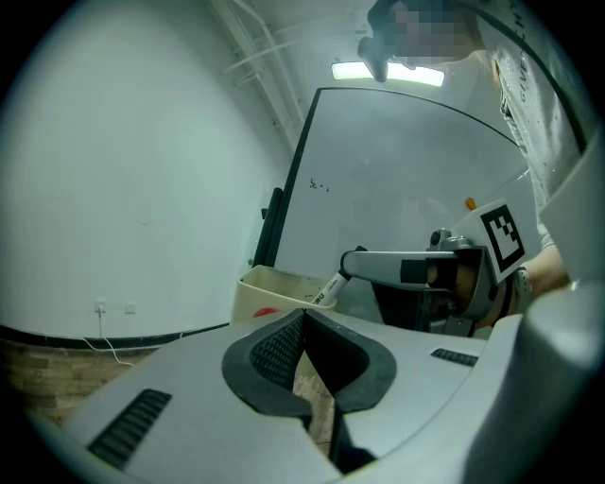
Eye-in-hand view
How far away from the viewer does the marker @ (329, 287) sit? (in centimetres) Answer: 14.5
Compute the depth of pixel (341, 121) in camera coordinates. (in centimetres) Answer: 33.9
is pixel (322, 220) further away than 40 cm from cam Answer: no
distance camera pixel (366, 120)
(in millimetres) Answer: 326
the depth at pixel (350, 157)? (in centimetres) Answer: 29.8
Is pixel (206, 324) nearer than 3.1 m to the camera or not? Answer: yes
